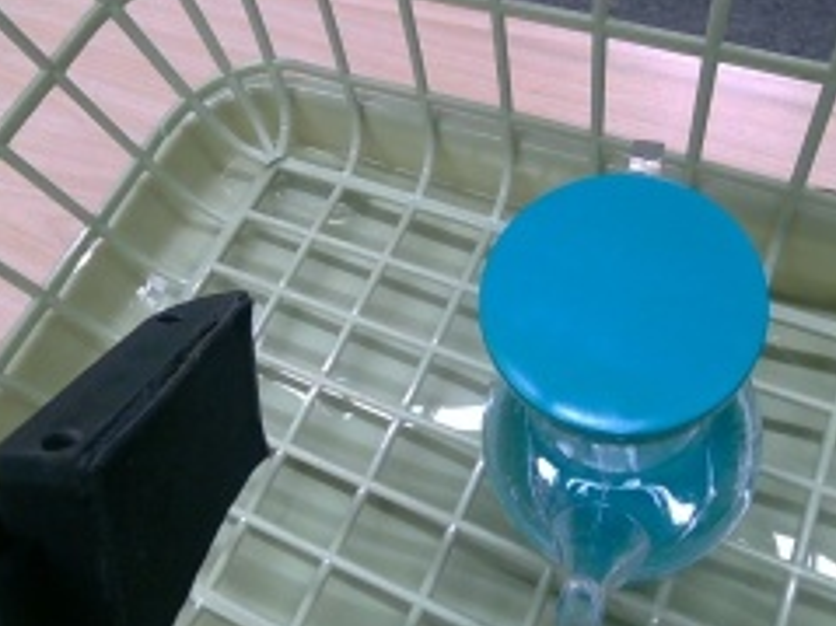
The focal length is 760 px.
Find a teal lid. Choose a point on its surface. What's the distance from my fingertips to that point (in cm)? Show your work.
Where the fingertips would meet: pixel (544, 338), depth ≈ 11.2 cm
Teal lid: pixel (624, 386), depth ≈ 10.8 cm
Ahead = object depth - fingertip depth = 10.8 - 11.2 = -0.4 cm
Right of the fingertips ≈ 1.1 cm
Down from the fingertips ≈ 0.6 cm
Total distance = sqrt(ahead^2 + right^2 + down^2) = sqrt((-0.4)^2 + 1.1^2 + 0.6^2) = 1.3 cm
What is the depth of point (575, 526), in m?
0.14
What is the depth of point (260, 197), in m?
0.28
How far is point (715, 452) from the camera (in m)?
0.14
